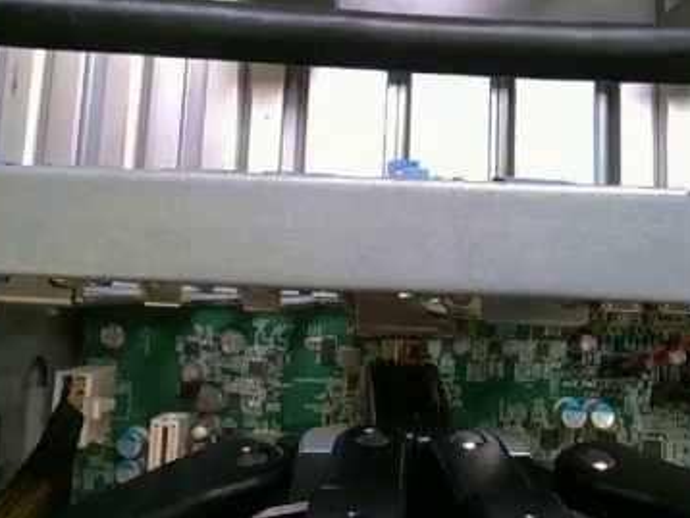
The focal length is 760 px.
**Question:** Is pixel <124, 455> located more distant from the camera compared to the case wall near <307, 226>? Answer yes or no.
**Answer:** yes

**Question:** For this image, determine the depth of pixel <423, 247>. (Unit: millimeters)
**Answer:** about 110 millimeters

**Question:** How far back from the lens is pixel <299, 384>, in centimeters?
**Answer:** about 26.2 centimeters

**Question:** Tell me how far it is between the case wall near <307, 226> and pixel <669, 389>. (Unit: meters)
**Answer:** about 0.188 meters

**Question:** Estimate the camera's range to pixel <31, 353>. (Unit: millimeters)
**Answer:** about 245 millimeters

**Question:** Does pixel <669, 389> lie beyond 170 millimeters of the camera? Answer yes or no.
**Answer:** yes

